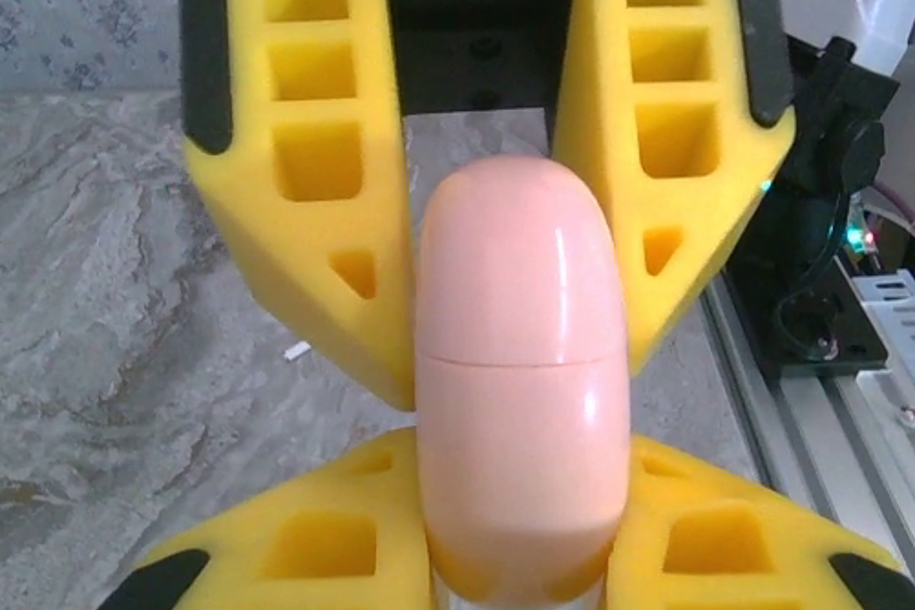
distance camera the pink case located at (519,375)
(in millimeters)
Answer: Close to 59 millimeters.
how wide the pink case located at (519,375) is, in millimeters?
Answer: I'd put it at 19 millimeters.
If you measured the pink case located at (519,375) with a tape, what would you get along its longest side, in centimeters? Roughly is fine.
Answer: It's 4 centimeters long.
